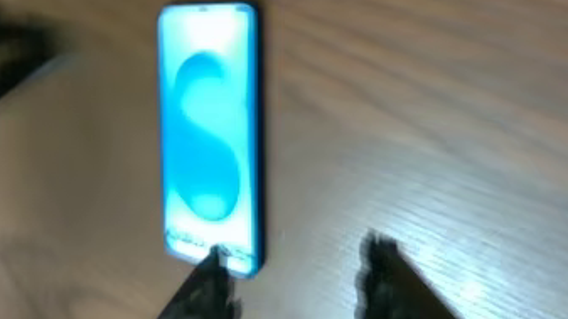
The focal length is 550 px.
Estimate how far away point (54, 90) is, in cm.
41.7
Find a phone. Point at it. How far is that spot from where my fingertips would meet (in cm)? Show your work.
Where the fingertips would meet: at (278, 298), depth ≈ 9.5 cm
Phone: at (208, 31), depth ≈ 31.4 cm
Ahead = object depth - fingertip depth = 31.4 - 9.5 = 21.9 cm
Right of the fingertips ≈ -4.1 cm
Down from the fingertips ≈ -7.2 cm
Straight-line distance = √(ahead² + right² + down²) = √(21.9² + (-4.1)² + (-7.2)²) = 23.4 cm
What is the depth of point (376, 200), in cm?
27.4
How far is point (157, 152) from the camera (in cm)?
35.9
